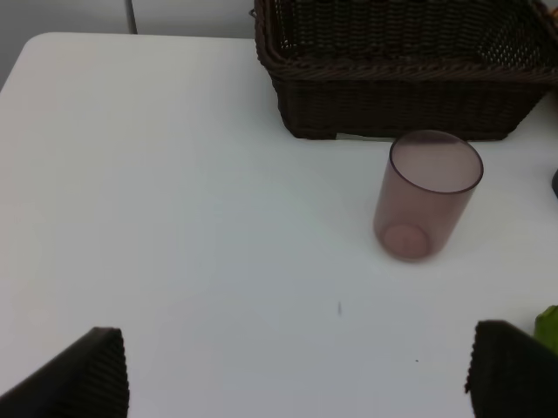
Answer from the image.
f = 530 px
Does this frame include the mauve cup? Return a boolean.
true
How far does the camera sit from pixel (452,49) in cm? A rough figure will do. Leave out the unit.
64
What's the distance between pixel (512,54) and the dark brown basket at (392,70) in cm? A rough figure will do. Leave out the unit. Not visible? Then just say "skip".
19
